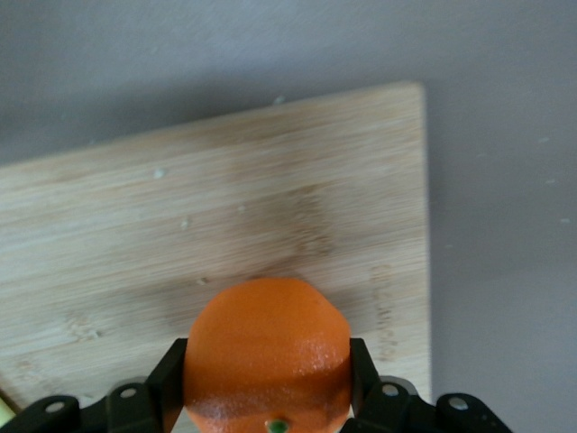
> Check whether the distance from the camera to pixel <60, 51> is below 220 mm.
Yes.
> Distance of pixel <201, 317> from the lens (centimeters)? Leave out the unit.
14.3
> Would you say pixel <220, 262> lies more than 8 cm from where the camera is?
Yes.
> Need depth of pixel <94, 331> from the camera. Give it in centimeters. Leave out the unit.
17.3
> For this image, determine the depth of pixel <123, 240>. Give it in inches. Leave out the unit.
6.1
